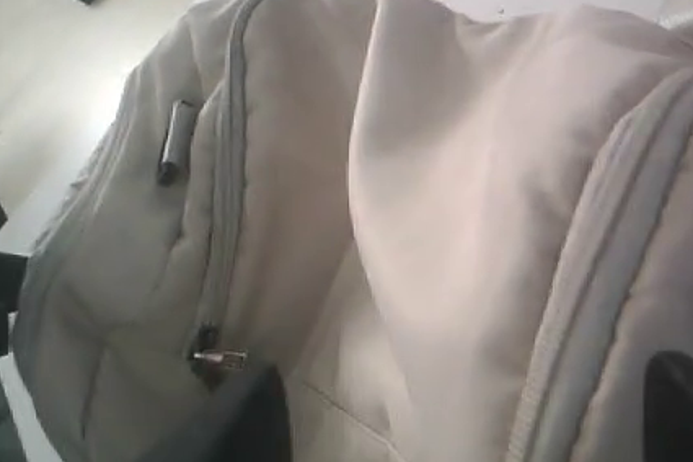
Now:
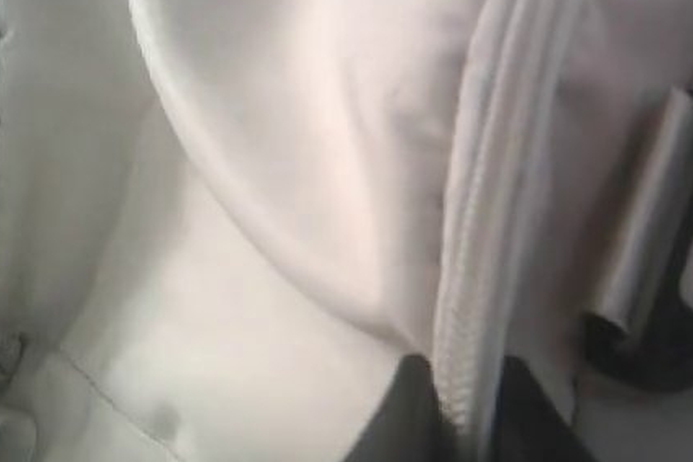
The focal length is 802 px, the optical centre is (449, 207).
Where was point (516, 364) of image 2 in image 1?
on the gripper
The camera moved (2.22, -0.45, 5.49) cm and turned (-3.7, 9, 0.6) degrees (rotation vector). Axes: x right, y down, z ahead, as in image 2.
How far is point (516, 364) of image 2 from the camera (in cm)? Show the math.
In image 1: it moves with the camera, so can't triangulate
Estimated depth ≈ 11.1 cm
